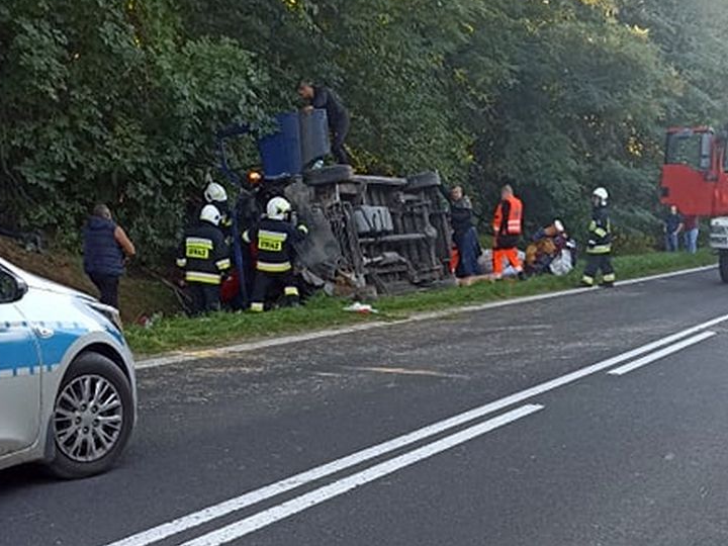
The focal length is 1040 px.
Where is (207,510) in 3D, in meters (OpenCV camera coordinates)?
(-0.73, 1.11, 5.05)

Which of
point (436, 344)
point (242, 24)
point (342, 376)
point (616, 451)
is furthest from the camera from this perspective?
point (242, 24)

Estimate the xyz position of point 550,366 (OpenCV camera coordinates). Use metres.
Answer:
(1.65, 0.83, 9.19)

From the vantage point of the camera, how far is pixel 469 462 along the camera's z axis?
5914 mm

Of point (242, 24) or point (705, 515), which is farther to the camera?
point (242, 24)

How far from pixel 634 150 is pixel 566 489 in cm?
2590

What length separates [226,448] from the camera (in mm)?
6203

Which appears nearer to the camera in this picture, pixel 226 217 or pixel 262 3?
pixel 226 217

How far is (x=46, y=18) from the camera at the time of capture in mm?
13089

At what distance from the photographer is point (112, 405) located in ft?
18.7

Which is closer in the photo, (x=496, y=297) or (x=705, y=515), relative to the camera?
(x=705, y=515)

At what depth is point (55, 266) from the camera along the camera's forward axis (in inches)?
577

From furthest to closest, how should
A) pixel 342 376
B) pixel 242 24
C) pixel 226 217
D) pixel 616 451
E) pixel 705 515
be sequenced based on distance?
1. pixel 242 24
2. pixel 226 217
3. pixel 342 376
4. pixel 616 451
5. pixel 705 515

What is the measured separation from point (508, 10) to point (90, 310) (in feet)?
60.9

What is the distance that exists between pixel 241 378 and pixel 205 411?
1270 mm

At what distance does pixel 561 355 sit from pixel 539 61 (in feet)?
49.0

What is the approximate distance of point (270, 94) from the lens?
1685cm

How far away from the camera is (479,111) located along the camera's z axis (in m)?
23.4

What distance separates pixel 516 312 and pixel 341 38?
6605mm

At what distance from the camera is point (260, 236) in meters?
13.2

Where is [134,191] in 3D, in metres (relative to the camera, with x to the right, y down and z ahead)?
(-3.31, -1.19, 15.43)

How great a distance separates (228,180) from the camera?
15864 millimetres

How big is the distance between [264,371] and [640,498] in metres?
4.25
